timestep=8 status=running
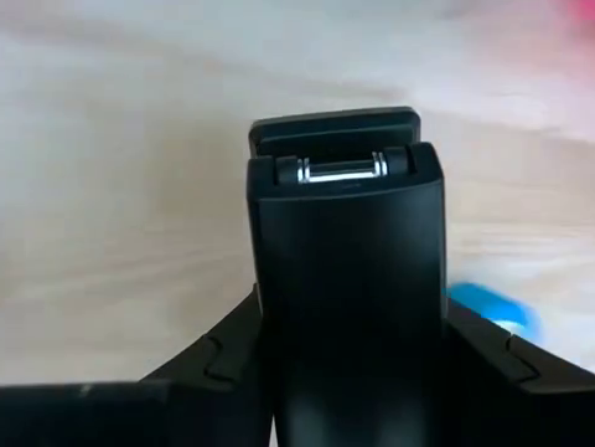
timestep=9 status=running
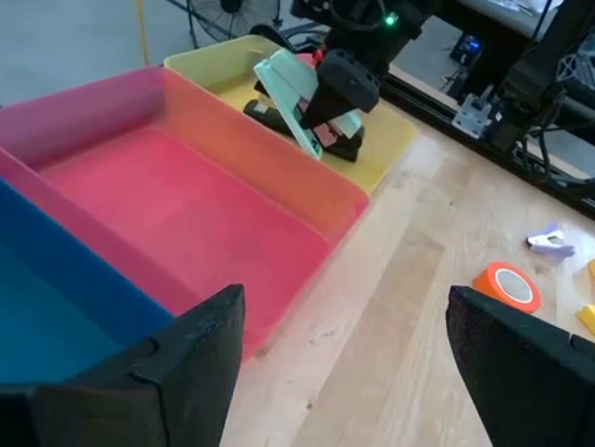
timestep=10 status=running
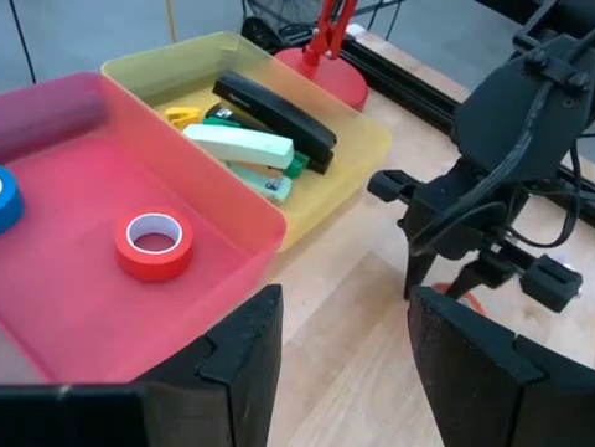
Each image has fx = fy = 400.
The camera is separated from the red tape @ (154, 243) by 348 mm.
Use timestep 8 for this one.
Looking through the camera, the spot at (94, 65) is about 120 mm away.
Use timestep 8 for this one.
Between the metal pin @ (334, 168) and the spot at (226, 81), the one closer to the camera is the metal pin @ (334, 168).
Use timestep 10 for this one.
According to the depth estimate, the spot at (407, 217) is 300 mm from the camera.
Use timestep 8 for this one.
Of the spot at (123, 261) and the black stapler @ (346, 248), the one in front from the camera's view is the black stapler @ (346, 248).
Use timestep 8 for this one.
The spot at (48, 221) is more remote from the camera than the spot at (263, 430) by 49 mm.
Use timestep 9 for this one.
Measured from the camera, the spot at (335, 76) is 323 mm away.
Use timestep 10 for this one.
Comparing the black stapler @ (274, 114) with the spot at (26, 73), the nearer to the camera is the black stapler @ (274, 114).
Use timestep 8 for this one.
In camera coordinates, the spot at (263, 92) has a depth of 143 mm.
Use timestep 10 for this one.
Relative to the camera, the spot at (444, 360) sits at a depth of 83 mm.
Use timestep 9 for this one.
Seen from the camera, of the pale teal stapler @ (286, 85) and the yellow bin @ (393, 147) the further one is the yellow bin.
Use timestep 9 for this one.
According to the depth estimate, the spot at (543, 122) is 624 mm from the camera.
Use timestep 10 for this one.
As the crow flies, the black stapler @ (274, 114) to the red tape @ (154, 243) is 190 mm.
